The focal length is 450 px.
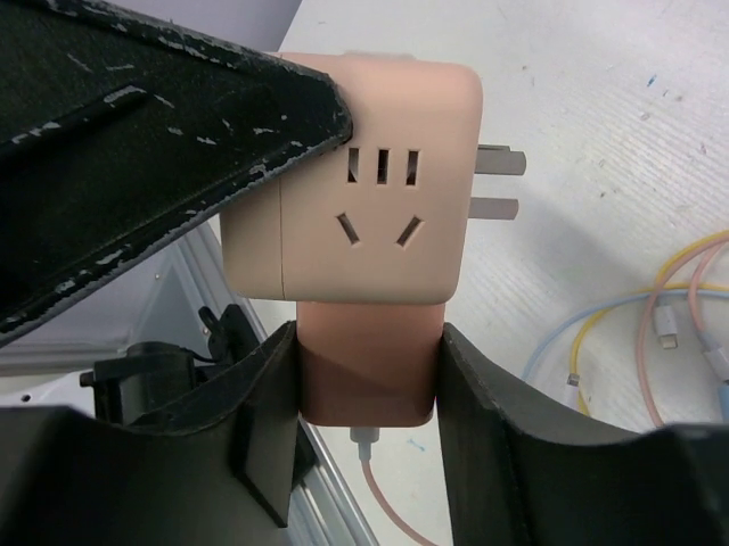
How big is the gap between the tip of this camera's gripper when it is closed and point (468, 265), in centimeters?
17.2

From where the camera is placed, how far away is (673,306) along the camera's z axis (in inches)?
8.81

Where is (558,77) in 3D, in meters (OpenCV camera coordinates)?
(0.113, -0.124, 0.272)

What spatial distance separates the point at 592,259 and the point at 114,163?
0.799 feet

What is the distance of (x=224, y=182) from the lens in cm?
8.1

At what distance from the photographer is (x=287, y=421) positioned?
11.4cm

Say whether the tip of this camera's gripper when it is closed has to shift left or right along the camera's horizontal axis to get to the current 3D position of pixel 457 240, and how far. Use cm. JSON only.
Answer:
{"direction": "right", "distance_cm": 2.0}

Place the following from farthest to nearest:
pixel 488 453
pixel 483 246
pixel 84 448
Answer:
pixel 483 246
pixel 488 453
pixel 84 448

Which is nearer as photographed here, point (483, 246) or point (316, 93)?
point (316, 93)

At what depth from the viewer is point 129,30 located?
0.071 metres

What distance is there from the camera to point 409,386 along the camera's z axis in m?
0.124

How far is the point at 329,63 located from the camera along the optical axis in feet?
0.291

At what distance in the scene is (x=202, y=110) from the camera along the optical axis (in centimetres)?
7.7

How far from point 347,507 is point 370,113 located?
1.149 ft

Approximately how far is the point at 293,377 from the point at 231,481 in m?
0.050

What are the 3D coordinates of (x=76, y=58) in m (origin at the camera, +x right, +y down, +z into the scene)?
(-0.047, -0.035, 0.070)

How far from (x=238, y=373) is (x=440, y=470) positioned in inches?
9.82

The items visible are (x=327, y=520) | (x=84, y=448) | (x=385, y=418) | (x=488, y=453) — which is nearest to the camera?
(x=84, y=448)

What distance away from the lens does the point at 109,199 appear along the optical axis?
0.076 metres

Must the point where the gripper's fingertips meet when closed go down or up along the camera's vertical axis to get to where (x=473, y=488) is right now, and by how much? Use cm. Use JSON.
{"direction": "down", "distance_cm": 2.4}

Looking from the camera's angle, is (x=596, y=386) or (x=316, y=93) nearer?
(x=316, y=93)

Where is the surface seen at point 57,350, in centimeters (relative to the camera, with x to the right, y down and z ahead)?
(-45.1, 10.1, 63.1)

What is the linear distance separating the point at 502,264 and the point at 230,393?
0.761 ft

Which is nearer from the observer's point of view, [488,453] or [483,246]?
[488,453]

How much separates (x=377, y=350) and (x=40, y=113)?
8.6 centimetres

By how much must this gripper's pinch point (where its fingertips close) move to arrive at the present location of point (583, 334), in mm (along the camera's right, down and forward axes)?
(120, 13, 102)

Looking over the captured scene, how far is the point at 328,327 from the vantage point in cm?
11.8
